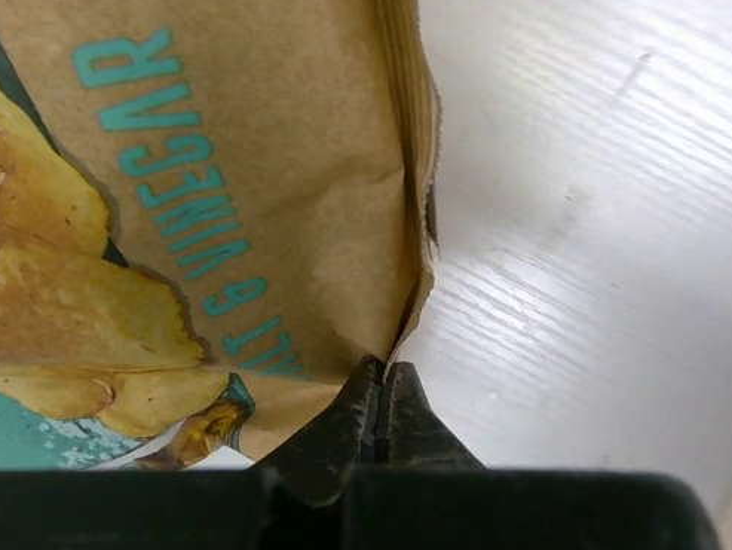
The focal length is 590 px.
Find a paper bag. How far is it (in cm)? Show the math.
Position in the image: (238, 94)
Edge pixels: (109, 203), (416, 20)
Span in pixels = √((416 - 109)² + (203 - 20)²) = 357 px
Physical span ≈ 9.4 cm
Depth = focal length · physical span / span in pixels = 590 · 9.4 / 357 = 15.5 cm
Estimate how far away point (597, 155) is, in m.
0.164
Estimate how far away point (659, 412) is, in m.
0.200
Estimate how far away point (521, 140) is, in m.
0.164
